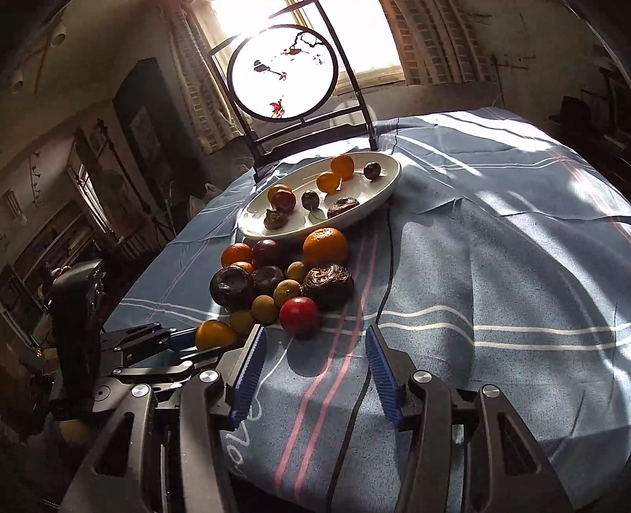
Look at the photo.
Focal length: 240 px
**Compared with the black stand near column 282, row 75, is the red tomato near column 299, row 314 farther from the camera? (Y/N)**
N

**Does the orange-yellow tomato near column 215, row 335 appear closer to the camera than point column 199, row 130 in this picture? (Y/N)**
Y

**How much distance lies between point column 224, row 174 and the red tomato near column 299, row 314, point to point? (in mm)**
1613

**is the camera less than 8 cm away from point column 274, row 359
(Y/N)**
N

